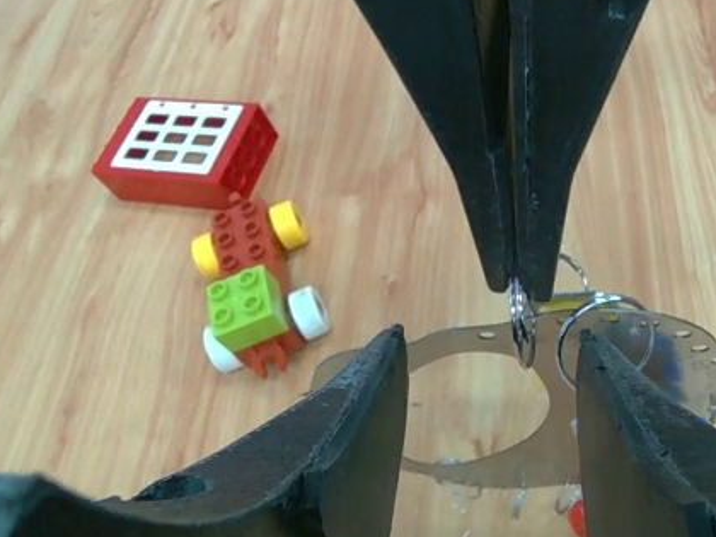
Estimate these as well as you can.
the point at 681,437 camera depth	88 millimeters
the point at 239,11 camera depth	599 millimeters
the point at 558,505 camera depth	323 millimeters
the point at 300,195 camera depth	474 millimeters
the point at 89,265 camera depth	503 millimeters
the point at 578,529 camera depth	315 millimeters
